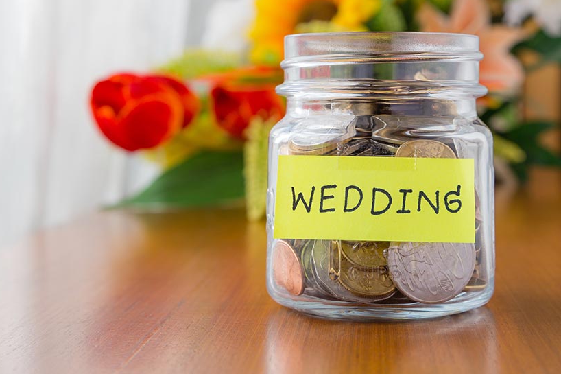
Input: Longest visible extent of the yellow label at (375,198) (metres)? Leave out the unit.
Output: 0.072
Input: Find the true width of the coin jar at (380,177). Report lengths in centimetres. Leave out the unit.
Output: 8.1
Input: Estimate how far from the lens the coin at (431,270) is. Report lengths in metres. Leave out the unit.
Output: 0.427
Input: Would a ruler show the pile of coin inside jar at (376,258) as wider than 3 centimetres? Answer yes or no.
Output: yes
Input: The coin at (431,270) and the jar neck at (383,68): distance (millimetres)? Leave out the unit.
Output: 75
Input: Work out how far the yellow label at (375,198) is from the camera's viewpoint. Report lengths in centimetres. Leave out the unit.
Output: 43.1
